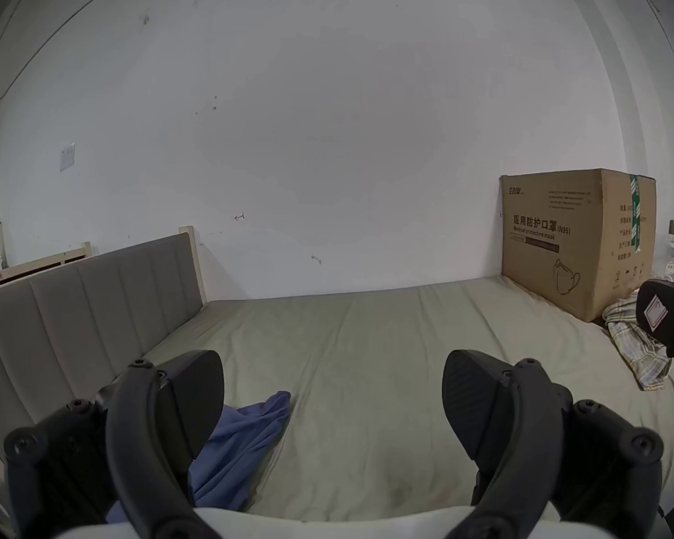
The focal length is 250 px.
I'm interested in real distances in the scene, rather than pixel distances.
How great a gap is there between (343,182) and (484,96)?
853 millimetres

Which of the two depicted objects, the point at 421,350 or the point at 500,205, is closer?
the point at 421,350

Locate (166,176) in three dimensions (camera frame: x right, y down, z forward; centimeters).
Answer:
(-84.5, -43.9, 101.0)

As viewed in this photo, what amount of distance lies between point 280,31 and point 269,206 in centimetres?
89.0

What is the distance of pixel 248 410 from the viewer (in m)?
0.469

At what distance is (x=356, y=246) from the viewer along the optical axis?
111.0cm

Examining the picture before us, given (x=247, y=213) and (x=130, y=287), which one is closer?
(x=130, y=287)

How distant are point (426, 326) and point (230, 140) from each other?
43.26 inches

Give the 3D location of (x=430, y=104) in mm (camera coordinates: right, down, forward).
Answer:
(435, -738, 933)

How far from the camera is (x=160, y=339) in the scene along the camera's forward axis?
771mm

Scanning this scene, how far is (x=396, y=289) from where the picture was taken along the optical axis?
3.675 feet

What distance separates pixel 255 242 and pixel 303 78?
0.782m

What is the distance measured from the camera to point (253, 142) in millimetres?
984

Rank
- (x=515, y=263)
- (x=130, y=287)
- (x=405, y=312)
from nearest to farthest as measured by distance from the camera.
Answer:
(x=130, y=287) < (x=405, y=312) < (x=515, y=263)

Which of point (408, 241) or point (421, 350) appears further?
point (408, 241)

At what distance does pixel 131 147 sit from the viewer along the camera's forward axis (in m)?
0.957

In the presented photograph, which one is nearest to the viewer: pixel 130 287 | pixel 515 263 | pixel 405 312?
pixel 130 287

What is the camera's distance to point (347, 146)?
99.4 centimetres

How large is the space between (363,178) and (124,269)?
0.980 m

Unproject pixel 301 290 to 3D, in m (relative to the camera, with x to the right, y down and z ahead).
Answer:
(-0.161, 0.099, 1.163)

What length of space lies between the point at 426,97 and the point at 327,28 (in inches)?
23.10

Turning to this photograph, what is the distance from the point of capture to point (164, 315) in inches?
32.06

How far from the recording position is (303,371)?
61.6 cm
